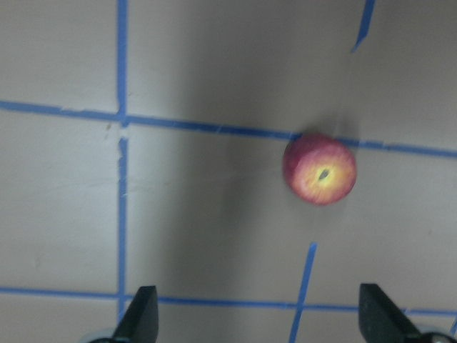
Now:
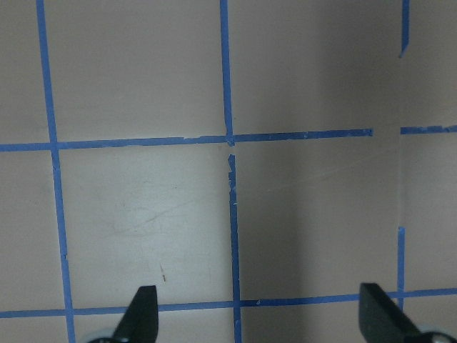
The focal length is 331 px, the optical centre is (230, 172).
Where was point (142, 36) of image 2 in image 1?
out of view
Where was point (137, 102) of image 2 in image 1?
out of view
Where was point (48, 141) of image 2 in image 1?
out of view
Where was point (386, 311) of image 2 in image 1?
on the gripper
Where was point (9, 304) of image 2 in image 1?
out of view
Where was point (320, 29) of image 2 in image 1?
out of view
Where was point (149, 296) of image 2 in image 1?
on the gripper
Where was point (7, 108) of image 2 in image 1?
out of view
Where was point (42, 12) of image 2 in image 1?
out of view
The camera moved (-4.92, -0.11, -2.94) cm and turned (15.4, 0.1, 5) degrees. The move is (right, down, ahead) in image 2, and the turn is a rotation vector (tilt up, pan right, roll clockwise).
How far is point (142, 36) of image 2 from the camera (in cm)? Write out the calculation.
In image 1: out of view, so can't triangulate
Depth by eye ≈ 43.6 cm
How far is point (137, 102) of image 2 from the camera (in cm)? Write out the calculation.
In image 1: out of view, so can't triangulate
Depth by eye ≈ 44.6 cm
